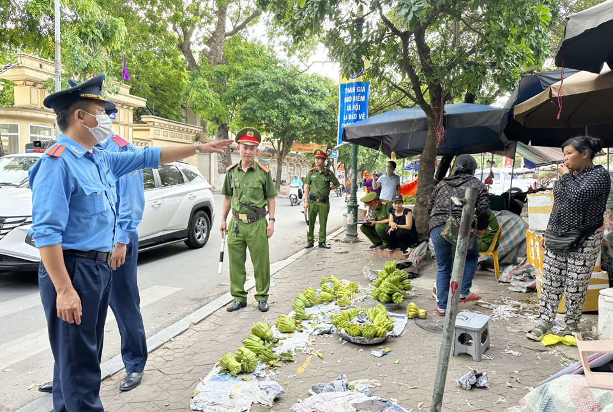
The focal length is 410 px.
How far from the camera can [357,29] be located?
7.43 meters

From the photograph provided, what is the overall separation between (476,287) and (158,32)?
70.0 feet

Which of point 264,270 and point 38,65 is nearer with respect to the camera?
point 264,270

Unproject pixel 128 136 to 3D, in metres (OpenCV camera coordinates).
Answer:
(-10.98, -4.32, 25.31)

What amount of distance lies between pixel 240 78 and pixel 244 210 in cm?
2072

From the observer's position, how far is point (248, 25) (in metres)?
24.9

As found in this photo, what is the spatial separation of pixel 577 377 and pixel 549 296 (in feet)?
7.29

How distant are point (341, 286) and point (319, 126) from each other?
74.0ft

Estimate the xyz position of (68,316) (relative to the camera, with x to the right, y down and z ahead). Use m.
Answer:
(-1.24, 0.57, 2.13)

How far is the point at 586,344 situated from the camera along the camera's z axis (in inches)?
85.0

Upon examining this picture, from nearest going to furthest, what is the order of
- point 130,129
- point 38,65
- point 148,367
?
point 148,367 → point 38,65 → point 130,129

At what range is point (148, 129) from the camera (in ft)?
86.3

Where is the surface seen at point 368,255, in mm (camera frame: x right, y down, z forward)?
(1274, 1013, 8391)

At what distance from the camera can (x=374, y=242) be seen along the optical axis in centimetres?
830

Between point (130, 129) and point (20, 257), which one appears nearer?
point (20, 257)

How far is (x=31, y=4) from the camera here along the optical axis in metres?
9.89

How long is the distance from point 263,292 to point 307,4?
3.97 m

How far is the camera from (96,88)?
7.82ft

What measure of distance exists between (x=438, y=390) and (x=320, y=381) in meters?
1.16

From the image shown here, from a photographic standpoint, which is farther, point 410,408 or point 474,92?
point 474,92

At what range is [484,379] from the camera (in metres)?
3.19

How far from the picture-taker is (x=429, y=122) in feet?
24.7

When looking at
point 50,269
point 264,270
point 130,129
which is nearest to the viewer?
point 50,269
